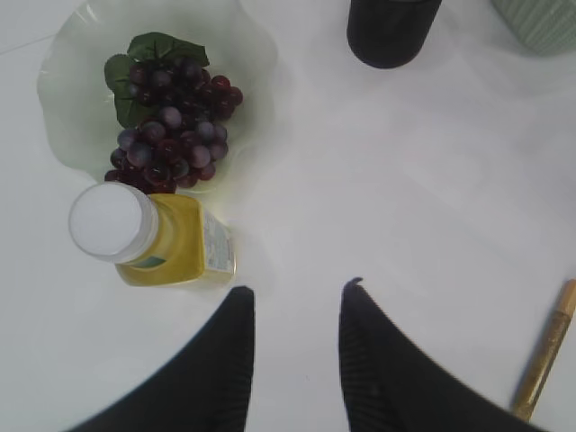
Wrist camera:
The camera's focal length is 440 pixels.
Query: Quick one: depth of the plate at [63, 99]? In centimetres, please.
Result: 41 cm
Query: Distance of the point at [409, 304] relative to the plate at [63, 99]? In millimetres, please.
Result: 368 mm
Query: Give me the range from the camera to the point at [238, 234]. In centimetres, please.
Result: 42 cm
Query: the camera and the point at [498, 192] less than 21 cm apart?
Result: No
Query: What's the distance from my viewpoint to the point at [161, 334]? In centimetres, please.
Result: 41 cm
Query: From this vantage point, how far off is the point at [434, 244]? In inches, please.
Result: 16 in
